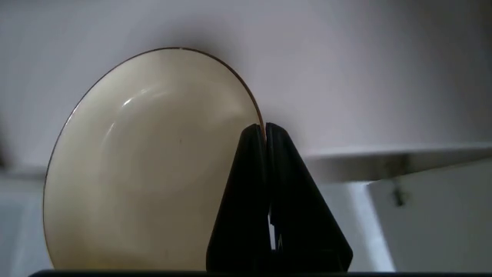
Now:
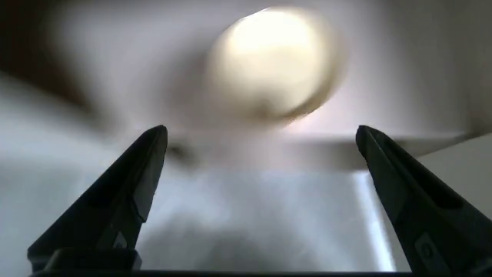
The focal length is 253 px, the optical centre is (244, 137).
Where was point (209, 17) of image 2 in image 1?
out of view
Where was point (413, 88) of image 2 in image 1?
[441, 75]
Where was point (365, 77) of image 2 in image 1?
[371, 62]
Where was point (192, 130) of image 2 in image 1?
hidden
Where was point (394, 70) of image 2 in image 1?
[412, 51]
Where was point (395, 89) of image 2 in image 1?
[415, 78]
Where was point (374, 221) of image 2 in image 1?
[378, 236]
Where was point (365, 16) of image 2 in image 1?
out of view
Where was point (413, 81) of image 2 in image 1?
[441, 65]
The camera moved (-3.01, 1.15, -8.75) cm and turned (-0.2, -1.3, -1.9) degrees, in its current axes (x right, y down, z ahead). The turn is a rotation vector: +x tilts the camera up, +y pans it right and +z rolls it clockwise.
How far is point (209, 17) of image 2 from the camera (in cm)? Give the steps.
In image 1: out of view, so can't triangulate
Estimated depth ≈ 34.8 cm
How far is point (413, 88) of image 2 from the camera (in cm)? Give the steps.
In image 1: (441, 75)
Lens distortion: small
With the camera's turn undone = (441, 75) rotated by (0.2, 1.3, 1.9) degrees = (453, 80)
Disparity in x = 453 − 413 = 40 px
Pixels from centre = 453 − 244 = 209 px
Depth = (focal length × move right − pixels from centre × move ahead) / disparity = (253 × (-3.01) − 209 × (-8.75)) / 40 = (-761.53 − (-1828.75)) / 40 = 1067.22 / 40 = 26.7 cm
